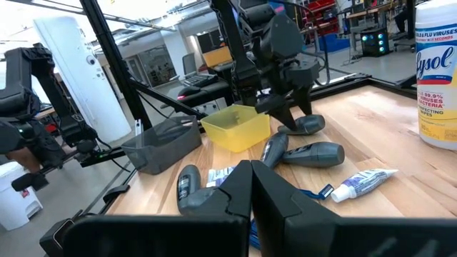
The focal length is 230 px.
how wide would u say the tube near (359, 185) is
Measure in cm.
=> 2.9 centimeters.
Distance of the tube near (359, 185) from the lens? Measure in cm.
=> 31.5 centimeters.
